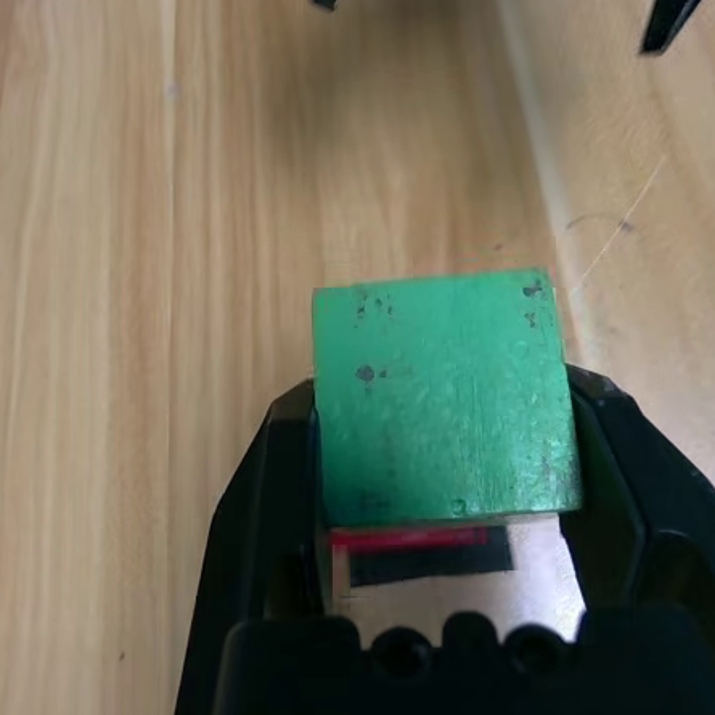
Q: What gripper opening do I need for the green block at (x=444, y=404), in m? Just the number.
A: 0.040
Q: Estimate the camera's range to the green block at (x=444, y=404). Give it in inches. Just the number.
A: 4.0
